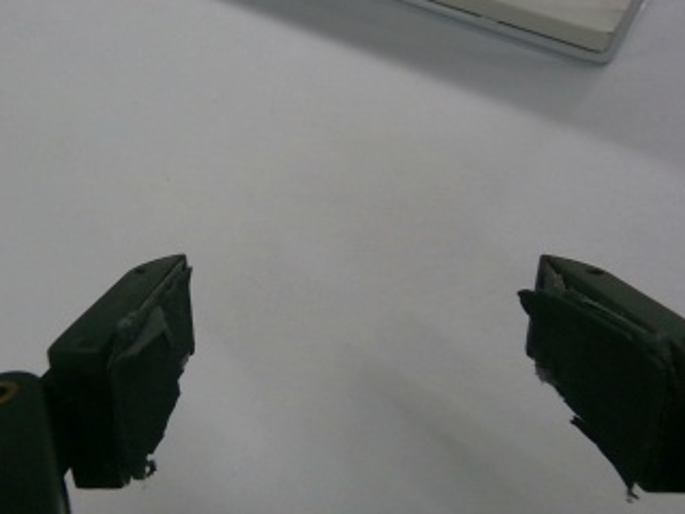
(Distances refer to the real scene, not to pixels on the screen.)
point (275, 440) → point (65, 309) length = 9.9 cm
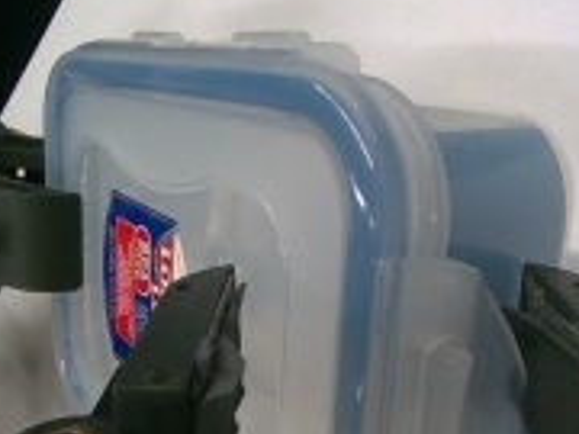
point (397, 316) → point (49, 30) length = 43.0 cm
